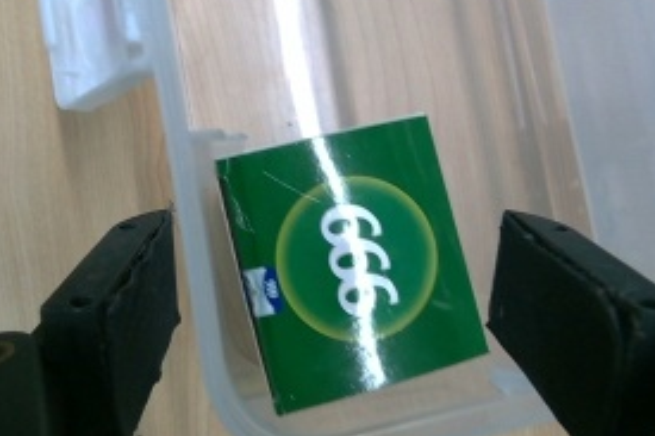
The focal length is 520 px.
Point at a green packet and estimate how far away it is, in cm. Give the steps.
Position in the image: (341, 222)
Edges: (319, 139), (382, 386)
Size in pixels = √((382 − 319)² + (386 − 139)²) = 255 px
Physical size ≈ 8.4 cm
Depth = focal length × physical size ÷ size in pixels = 520 × 8.4 ÷ 255 = 17.1 cm
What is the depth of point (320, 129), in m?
0.25
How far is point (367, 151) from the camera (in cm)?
17.4
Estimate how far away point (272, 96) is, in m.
0.25
